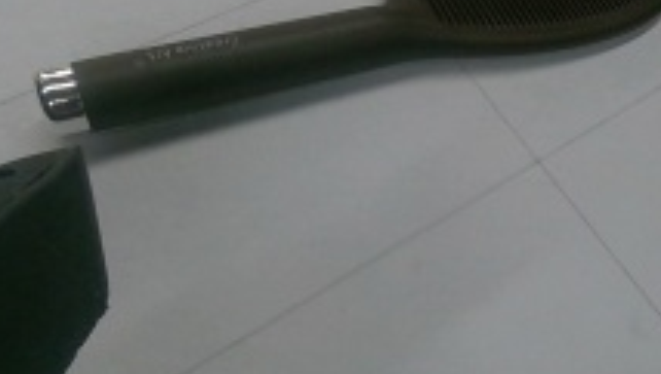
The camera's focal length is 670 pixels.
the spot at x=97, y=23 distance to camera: 21.2 centimeters
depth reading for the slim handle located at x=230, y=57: 19.1 centimeters
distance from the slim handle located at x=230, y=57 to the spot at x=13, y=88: 6.3 centimeters
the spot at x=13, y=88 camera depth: 19.9 centimeters
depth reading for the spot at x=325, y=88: 20.9 centimeters
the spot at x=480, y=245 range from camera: 18.9 centimeters
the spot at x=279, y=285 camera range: 17.9 centimeters
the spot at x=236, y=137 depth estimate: 19.8 centimeters
